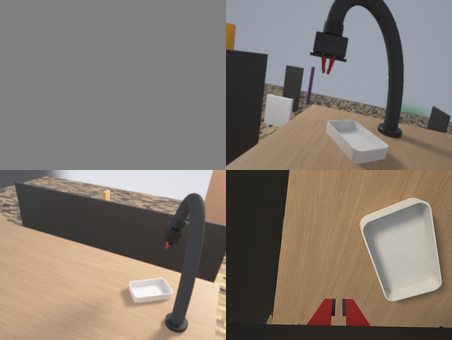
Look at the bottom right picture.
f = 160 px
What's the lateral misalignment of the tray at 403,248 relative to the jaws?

4.9 in right

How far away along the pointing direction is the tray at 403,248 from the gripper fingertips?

7.3 in

